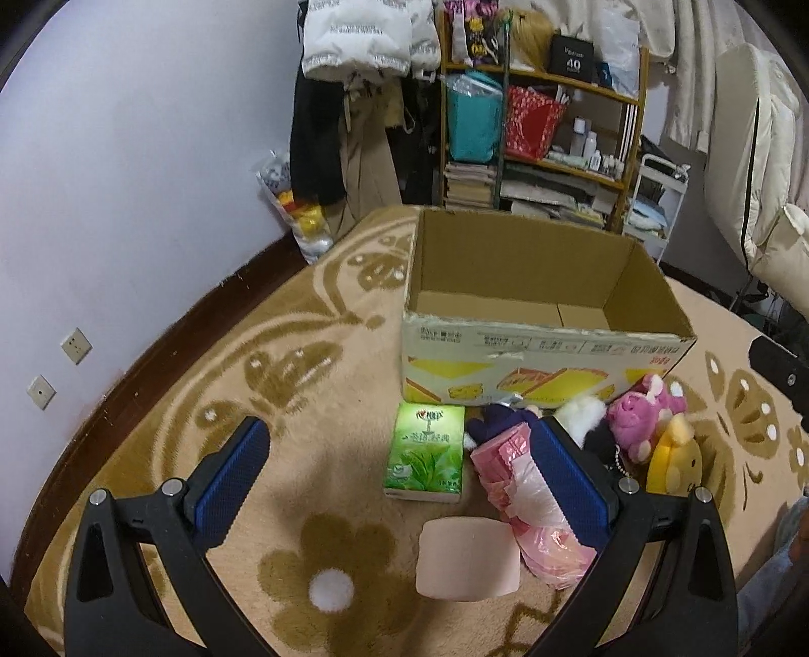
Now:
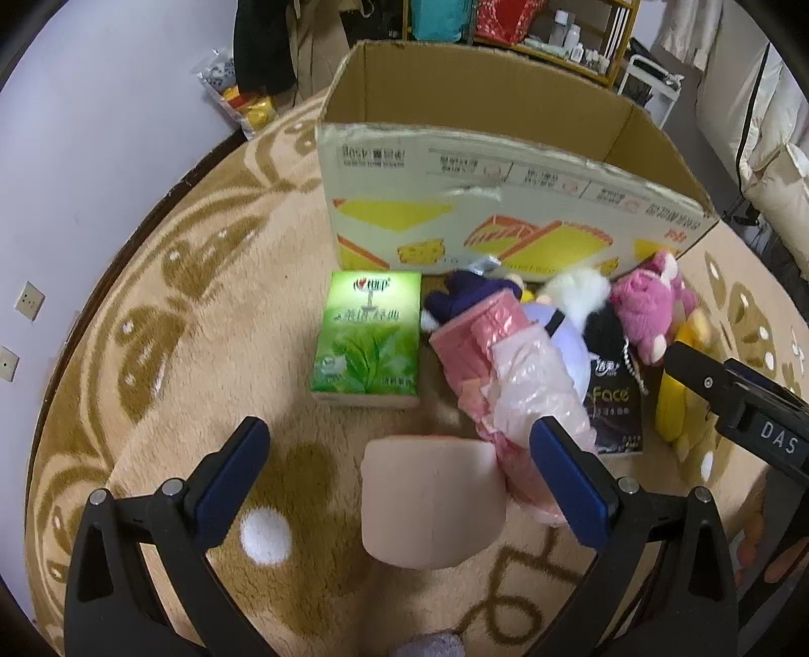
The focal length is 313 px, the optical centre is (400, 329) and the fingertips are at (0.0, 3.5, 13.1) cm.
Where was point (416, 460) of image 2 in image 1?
[460, 530]
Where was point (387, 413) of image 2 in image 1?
[436, 505]
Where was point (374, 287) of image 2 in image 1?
[432, 417]
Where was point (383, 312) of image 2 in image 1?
[438, 435]
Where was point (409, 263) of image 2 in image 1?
[456, 398]
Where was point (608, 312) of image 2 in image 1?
[603, 427]
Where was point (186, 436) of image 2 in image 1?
[272, 512]
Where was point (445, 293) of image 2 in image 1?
[481, 420]
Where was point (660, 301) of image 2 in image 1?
[643, 416]
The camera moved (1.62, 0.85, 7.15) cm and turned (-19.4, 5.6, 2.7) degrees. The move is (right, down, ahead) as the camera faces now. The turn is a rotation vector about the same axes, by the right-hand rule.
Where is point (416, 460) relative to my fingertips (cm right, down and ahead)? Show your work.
Match in image 1: (460, 530)
Lens distortion: too large to triangulate
Depth by eye ≈ 10.4 cm
Right of the camera ≈ 0.6 cm
Down from the camera ≈ 4.6 cm
From the fingertips = (right, down, depth) − fingertips = (0.6, 4.6, 10.4) − (0.0, 3.5, 13.1) = (0.6, 1.1, -2.7) cm
Is that point where the fingertips would close? maybe
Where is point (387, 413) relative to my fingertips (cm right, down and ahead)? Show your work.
Match in image 1: (436, 505)
Lens distortion: too large to triangulate
Depth by eye ≈ 17.0 cm
Right of the camera = (x − centre x) × depth ÷ focal length = (387 − 400) × 17.0 ÷ 313 = -0.7 cm
Down from the camera = (y − centre y) × depth ÷ focal length = (413 − 329) × 17.0 ÷ 313 = 4.6 cm
From the fingertips = (right, down, depth) − fingertips = (-0.7, 4.6, 17.0) − (0.0, 3.5, 13.1) = (-0.7, 1.1, 3.9) cm
Is that point where the fingertips would close? no
